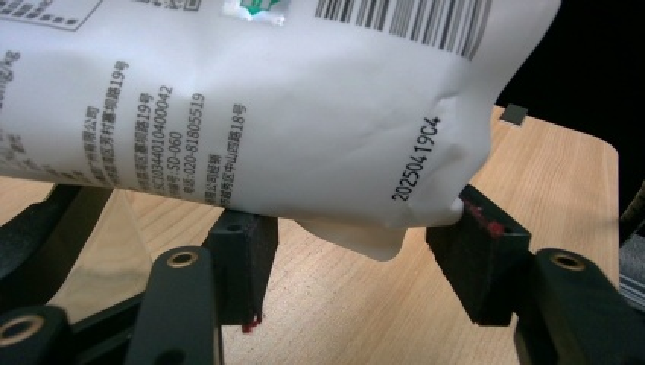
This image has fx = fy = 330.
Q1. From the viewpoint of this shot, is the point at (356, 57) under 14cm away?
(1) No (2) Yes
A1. 2

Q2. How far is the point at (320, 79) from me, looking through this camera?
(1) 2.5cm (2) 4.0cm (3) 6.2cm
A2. 3

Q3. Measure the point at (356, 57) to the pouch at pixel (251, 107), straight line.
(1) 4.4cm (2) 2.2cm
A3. 2

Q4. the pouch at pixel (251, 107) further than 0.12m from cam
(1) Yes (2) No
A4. 2

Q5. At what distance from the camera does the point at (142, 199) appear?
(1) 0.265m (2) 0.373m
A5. 1

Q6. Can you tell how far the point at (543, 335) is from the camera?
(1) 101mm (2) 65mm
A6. 2

